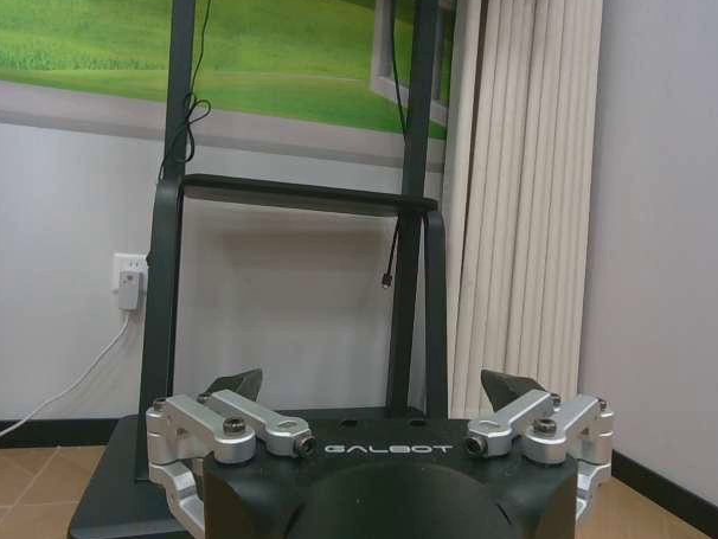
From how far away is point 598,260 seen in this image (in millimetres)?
925

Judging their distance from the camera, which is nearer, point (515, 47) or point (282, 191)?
point (282, 191)

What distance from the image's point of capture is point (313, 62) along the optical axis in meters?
0.85

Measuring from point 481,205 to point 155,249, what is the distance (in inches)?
24.44

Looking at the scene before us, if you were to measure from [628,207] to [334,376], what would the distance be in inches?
28.62

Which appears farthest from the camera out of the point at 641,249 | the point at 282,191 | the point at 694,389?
the point at 641,249

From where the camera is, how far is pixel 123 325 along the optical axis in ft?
2.66

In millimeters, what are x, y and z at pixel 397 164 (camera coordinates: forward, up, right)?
(922, 241, 87)

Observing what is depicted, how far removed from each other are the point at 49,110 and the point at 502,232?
3.022 ft

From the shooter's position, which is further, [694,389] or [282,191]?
[694,389]

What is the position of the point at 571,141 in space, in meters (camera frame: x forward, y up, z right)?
(0.892, 0.282, 0.466)

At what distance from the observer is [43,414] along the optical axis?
0.79m

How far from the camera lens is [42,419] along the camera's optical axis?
0.79m

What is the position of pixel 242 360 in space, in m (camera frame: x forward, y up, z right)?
(0.882, -0.193, -0.250)

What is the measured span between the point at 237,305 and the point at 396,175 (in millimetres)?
449

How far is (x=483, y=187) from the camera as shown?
0.85m

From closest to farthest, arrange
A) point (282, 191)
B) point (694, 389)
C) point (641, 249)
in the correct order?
point (282, 191), point (694, 389), point (641, 249)

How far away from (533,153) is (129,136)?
2.719 feet

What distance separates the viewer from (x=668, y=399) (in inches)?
31.06

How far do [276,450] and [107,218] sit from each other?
2.747 ft

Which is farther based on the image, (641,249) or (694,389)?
(641,249)

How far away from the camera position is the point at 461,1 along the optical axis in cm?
85.9

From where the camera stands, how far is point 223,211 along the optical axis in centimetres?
84.1
